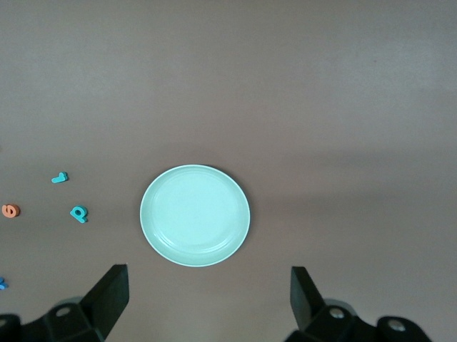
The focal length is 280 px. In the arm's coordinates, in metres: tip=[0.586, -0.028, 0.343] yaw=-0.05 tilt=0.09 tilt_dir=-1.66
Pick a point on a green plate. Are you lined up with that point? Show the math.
Green plate: pixel (195, 215)
Where the gripper would land: (222, 165)
Error right in the image ≈ -0.052 m
Error up in the image ≈ -0.095 m
Image right, in the arm's axes = (cos(yaw), sin(yaw)) = (cos(-0.05), sin(-0.05)) = (0.999, -0.050)
Image up, in the arm's axes = (-sin(yaw), cos(yaw)) = (0.050, 0.999)
Move = error right · image right + error up · image up = -0.052 · (0.999, -0.050) + (-0.095) · (0.050, 0.999) = (-0.057, -0.092) m
Target = tip + move = (0.586, -0.028) + (-0.057, -0.092) = (0.529, -0.120) m
Distance to move = √((-0.057)² + (-0.092)²) = 0.108 m
Lined up (within 0.02 m)? 0.108 ≥ 0.02, so no
